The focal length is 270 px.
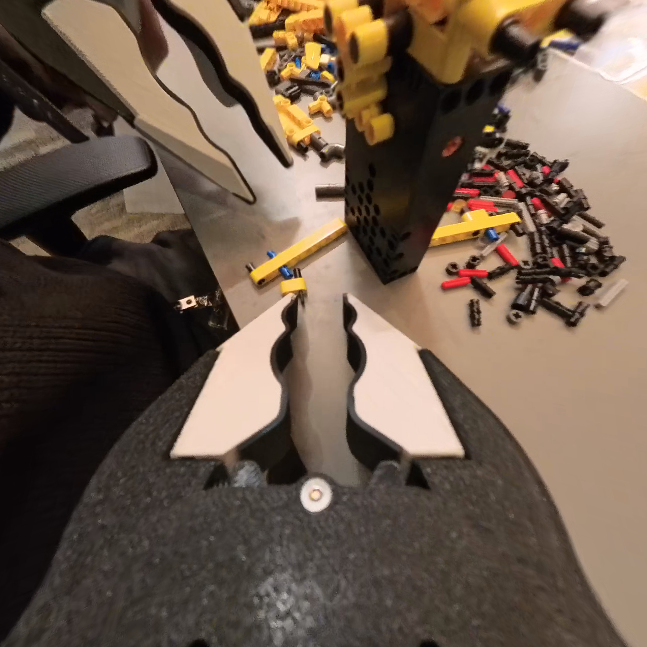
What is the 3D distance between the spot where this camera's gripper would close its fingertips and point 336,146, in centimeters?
12.8

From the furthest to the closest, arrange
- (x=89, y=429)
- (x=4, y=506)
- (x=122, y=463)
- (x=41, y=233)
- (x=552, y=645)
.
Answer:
(x=41, y=233), (x=89, y=429), (x=4, y=506), (x=122, y=463), (x=552, y=645)

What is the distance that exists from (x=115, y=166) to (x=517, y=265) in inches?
16.19

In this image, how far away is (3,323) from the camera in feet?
0.416

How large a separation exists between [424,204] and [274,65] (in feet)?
0.835

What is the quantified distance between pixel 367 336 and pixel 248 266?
0.103 meters

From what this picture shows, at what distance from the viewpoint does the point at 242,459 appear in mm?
64

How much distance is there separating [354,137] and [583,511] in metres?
0.194

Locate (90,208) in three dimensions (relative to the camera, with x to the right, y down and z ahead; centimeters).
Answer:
(-100.9, -49.9, 117.4)

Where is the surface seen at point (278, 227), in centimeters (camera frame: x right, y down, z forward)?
(-3.1, -6.7, 18.8)

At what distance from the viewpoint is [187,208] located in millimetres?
198

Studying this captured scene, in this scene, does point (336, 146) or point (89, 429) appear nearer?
point (89, 429)

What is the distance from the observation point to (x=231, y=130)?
0.226 m

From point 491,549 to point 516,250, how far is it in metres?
0.178

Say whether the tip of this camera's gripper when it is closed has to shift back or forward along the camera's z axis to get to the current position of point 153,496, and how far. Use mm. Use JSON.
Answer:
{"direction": "back", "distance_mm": 97}

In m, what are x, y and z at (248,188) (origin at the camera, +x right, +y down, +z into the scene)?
(-0.045, -0.081, 0.164)

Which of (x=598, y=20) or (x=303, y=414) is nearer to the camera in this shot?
(x=598, y=20)

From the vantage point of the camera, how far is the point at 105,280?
0.199 metres

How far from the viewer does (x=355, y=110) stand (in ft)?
0.292

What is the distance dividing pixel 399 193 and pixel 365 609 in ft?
0.389

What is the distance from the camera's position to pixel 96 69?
0.118 meters

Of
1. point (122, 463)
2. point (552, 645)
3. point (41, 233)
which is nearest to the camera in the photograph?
point (552, 645)

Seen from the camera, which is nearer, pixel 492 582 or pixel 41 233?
pixel 492 582

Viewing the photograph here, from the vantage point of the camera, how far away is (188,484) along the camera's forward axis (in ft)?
0.189

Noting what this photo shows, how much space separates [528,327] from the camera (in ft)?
0.502

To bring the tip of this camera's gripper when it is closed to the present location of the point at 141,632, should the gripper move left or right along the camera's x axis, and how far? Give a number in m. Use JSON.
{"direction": "left", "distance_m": 0.025}

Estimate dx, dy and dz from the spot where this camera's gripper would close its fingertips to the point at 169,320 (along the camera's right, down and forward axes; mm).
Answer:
(-128, 12, 72)
